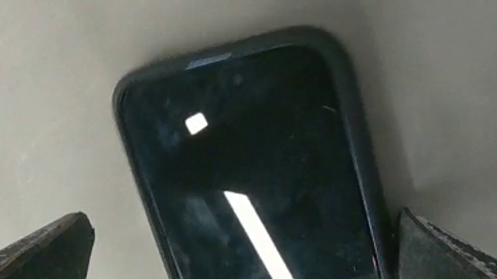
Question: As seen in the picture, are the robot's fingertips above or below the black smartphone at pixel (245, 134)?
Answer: below

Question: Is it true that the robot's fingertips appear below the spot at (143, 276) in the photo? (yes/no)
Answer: no

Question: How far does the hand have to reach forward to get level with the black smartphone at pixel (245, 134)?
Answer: 1.9 cm

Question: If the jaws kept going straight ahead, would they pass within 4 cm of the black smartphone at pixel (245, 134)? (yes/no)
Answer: yes

